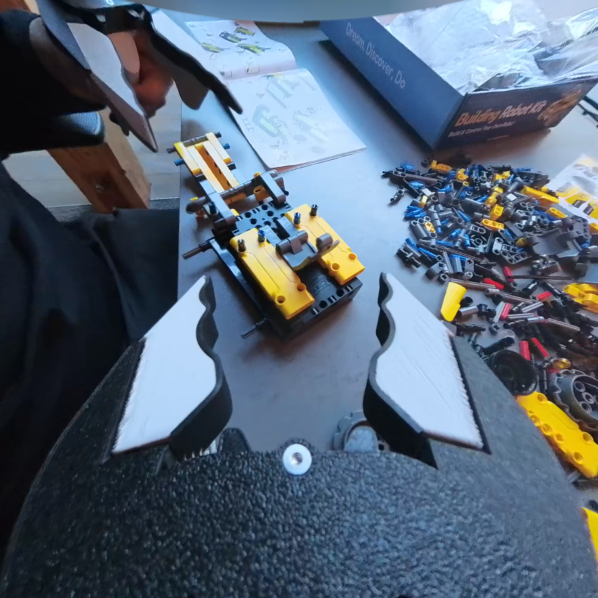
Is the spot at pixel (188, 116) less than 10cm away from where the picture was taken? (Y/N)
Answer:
N
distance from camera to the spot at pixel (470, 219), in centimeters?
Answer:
That's 25.7cm.
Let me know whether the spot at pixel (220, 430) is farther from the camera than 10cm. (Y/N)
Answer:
N
